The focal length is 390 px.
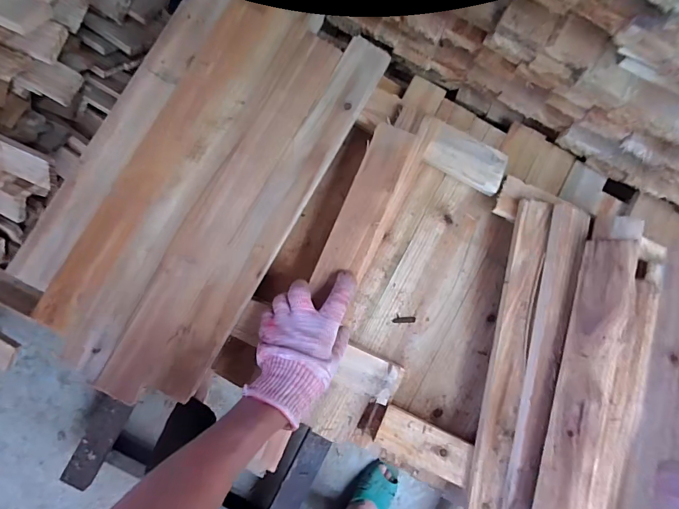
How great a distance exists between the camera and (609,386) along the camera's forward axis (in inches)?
18.20

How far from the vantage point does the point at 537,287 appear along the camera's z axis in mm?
497

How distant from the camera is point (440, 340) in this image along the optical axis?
1.778 feet

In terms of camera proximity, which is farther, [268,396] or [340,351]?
[340,351]

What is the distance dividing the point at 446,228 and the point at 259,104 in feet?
0.984

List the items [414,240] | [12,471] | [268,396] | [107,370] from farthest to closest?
1. [12,471]
2. [414,240]
3. [107,370]
4. [268,396]

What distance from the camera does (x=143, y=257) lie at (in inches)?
18.33

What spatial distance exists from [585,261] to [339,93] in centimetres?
37.6

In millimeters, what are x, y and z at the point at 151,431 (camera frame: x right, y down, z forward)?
(-473, 446, 976)

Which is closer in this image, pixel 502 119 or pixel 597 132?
pixel 597 132

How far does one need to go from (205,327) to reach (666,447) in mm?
490

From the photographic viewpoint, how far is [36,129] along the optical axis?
0.672 m

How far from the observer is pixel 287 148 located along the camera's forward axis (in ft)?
1.596

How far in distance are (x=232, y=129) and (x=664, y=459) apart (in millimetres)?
573

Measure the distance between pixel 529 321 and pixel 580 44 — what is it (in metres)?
0.319

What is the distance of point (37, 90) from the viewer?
0.588 metres

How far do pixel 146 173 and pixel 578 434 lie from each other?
60.1 centimetres

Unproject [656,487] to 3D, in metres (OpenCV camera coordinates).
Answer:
(0.292, 0.215, 0.358)

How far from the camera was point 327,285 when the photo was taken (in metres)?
0.476

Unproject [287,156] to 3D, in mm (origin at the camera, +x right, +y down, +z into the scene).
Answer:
(-65, -122, 484)

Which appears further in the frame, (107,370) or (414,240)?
(414,240)

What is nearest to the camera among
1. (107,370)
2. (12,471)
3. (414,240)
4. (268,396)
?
(268,396)

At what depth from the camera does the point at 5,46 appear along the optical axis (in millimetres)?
507
